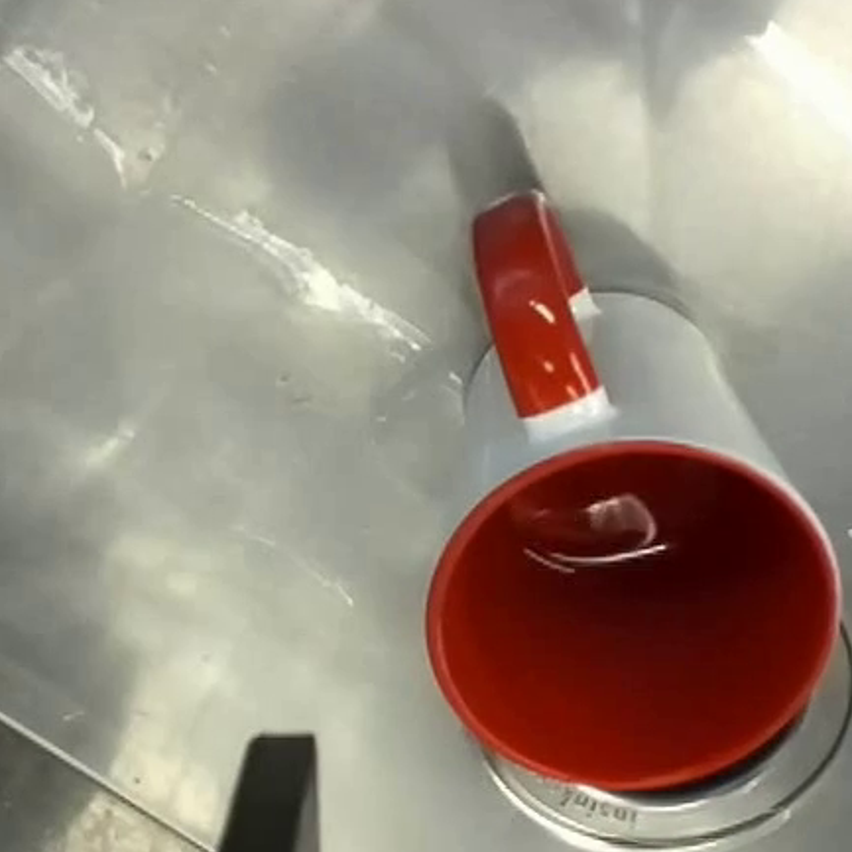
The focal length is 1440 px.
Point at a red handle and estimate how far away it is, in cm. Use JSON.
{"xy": [524, 258], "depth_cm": 30.9}
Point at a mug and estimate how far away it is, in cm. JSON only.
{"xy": [638, 583], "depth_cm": 40.6}
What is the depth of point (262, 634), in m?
0.440
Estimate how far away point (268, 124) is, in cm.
36.0
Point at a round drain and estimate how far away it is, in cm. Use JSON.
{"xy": [699, 815], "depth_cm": 46.9}
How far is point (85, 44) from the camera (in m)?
0.352
